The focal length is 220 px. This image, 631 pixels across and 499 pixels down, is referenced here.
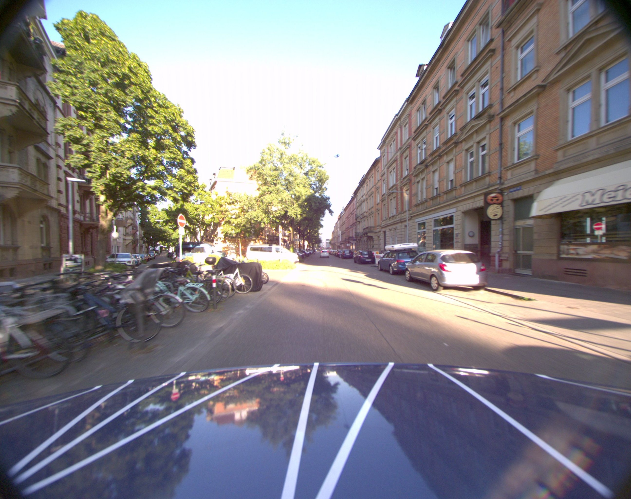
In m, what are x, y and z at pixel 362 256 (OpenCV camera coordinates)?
(4.71, 0.45, 22.91)

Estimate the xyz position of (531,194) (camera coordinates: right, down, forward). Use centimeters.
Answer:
(939, -251, 970)

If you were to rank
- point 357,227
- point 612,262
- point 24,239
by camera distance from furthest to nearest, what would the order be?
1. point 357,227
2. point 24,239
3. point 612,262

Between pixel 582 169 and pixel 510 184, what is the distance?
2.84 metres

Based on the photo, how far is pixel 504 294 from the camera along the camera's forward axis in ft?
24.6

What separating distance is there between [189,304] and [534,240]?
44.2ft

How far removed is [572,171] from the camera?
806 centimetres

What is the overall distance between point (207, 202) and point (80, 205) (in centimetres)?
1413

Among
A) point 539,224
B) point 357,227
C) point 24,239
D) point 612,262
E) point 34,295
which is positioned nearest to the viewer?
point 34,295

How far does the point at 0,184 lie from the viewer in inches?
386

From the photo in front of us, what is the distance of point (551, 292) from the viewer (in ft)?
24.9

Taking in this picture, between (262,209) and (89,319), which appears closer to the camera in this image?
(89,319)

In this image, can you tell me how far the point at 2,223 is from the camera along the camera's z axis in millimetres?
11163

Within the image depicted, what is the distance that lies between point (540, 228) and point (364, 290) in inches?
312

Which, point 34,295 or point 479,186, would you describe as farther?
point 479,186

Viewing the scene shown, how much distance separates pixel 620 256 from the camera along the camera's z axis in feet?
22.4

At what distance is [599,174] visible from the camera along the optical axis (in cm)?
679

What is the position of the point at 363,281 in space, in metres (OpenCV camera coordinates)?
(2.36, 1.50, 11.30)

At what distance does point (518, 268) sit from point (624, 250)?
3.99 meters

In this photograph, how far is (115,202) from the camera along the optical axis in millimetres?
14302

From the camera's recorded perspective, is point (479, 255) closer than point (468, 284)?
No

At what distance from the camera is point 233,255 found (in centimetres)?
4150

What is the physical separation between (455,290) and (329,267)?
11.7 meters
